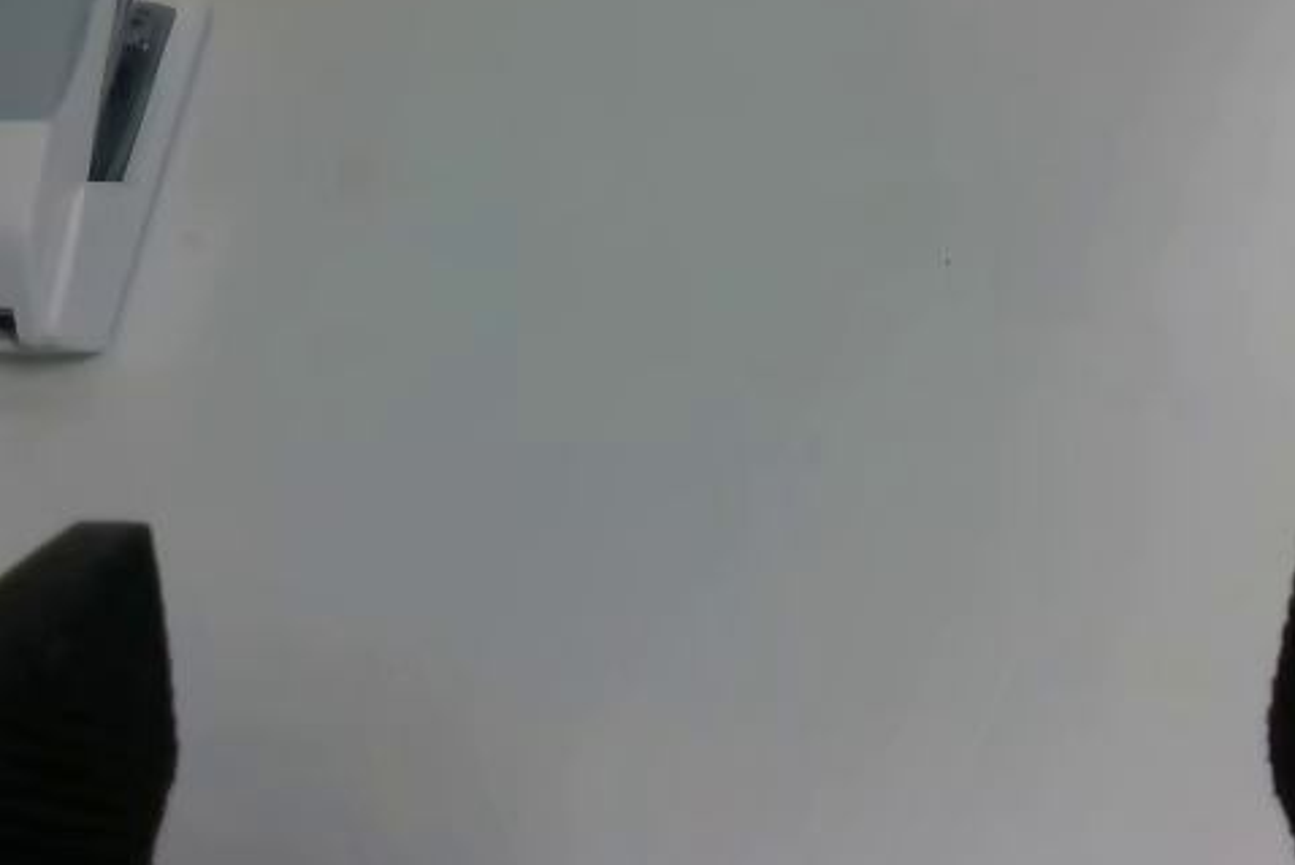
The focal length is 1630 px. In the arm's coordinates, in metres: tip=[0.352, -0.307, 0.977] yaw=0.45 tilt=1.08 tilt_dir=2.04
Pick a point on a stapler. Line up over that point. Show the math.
Stapler: pixel (31, 88)
Where the gripper would land: below the picture
Gap right in the picture ~ -0.168 m
Gap up in the picture ~ 0.231 m
Picture right, in the arm's axes = (cos(yaw), sin(yaw)) = (cos(0.45), sin(0.45)) = (0.900, 0.435)
Picture up, in the arm's axes = (-sin(yaw), cos(yaw)) = (-0.435, 0.900)
Move = gap right * picture right + gap up * picture up = -0.168 * (0.900, 0.435) + 0.231 * (-0.435, 0.900) = (-0.252, 0.135) m
Goal = tip + move = (0.352, -0.307) + (-0.252, 0.135) = (0.100, -0.172) m
Length of the move = sqrt((-0.252)**2 + 0.135**2) = 0.286 m
Lined up before the move (within 0.02 m)? 0.286 >= 0.02, so no
